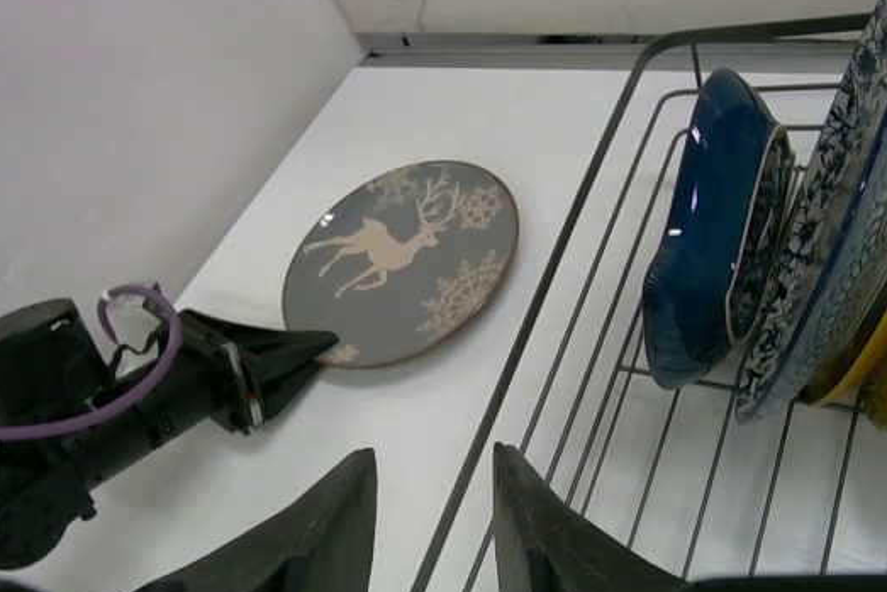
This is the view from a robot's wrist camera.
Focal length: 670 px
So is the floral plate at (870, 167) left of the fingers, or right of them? right
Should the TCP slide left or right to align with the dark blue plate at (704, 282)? right
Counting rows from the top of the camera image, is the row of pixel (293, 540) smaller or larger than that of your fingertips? larger
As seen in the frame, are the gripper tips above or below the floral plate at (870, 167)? below
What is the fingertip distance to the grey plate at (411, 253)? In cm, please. 42.9 centimeters
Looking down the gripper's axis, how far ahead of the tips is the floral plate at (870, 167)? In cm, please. 10.8 centimeters
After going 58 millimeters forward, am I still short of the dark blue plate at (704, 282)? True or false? true
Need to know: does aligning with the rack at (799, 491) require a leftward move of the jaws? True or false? false
